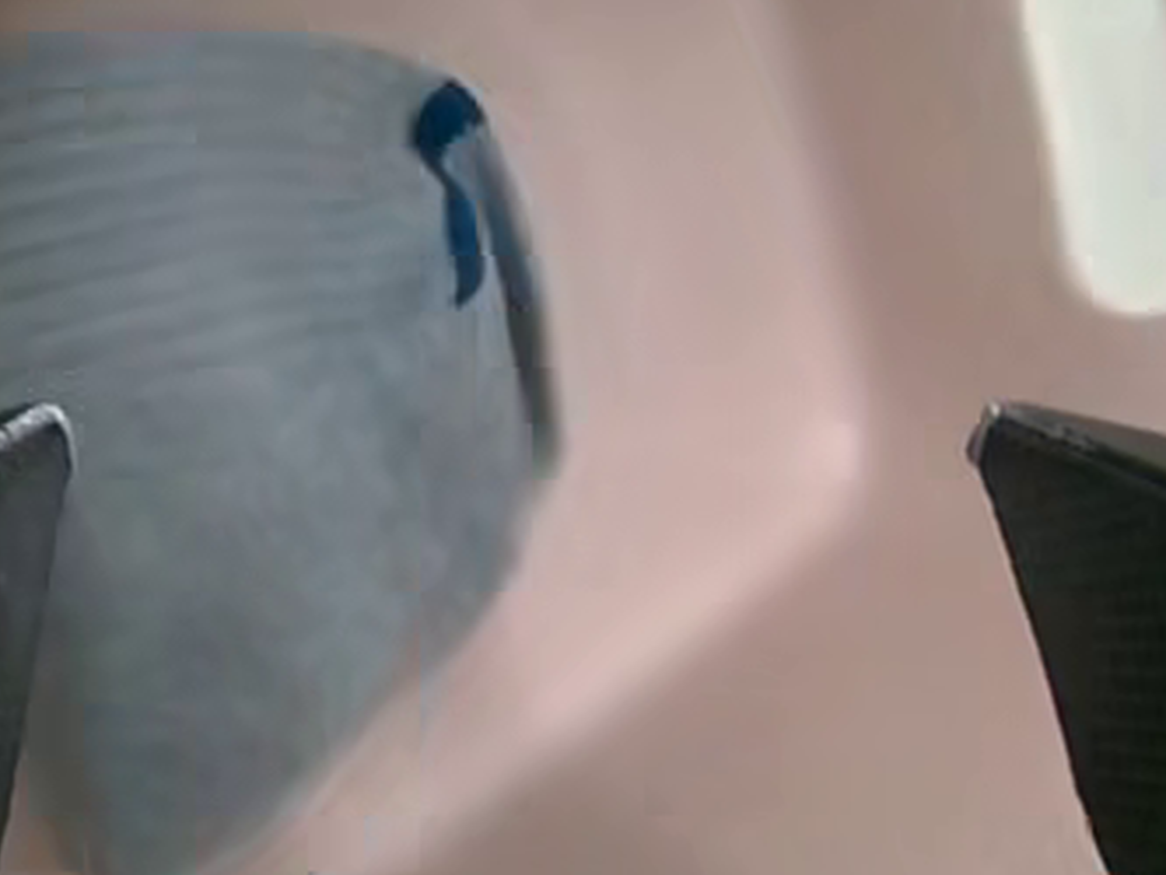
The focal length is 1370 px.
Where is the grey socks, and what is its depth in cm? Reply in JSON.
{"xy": [236, 414], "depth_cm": 17.9}
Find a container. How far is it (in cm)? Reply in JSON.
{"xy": [810, 134], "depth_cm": 26.9}
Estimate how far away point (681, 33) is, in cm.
25.0
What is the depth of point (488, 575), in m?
0.219
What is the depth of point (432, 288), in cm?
20.5
